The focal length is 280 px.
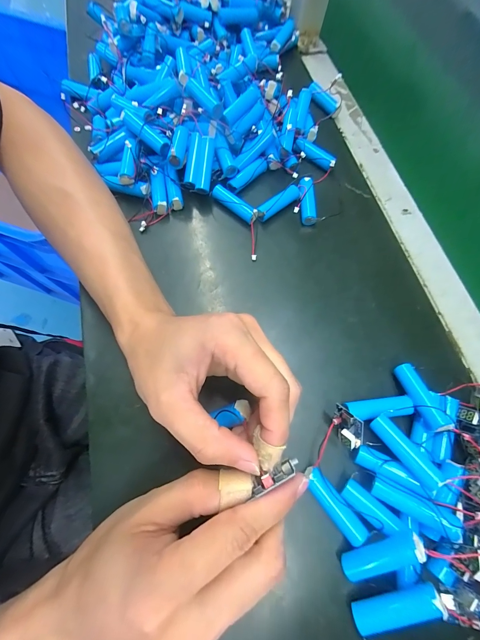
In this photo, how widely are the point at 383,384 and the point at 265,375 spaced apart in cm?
13.9

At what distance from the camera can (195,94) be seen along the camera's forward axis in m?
0.273

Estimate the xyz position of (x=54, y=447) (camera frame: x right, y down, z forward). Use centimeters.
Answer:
(-21.4, 14.8, 32.7)

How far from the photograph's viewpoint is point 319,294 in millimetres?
250

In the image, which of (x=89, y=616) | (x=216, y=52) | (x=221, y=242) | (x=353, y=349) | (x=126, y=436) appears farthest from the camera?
(x=216, y=52)

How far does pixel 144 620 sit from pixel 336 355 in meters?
0.190

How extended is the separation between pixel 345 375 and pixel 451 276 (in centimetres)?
15.0

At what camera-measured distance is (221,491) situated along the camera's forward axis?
5.48 inches

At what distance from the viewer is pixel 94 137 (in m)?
0.280

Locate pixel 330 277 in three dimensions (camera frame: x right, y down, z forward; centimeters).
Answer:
(8.5, -4.0, 25.6)

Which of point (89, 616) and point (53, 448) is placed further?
point (53, 448)

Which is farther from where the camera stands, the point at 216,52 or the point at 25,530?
the point at 216,52

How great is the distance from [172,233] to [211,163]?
8.2 cm

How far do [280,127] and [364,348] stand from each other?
0.259 m

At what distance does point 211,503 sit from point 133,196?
268 mm

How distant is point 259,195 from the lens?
30.8 cm

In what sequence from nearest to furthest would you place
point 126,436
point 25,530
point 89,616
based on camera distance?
point 89,616, point 126,436, point 25,530

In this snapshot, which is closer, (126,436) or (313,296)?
(126,436)

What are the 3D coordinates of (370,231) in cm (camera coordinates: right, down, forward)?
(13.3, -9.0, 27.6)

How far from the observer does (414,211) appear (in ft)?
0.957

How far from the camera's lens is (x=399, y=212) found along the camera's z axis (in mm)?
291

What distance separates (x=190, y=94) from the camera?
27.8 centimetres

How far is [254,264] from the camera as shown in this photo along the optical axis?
0.263 m
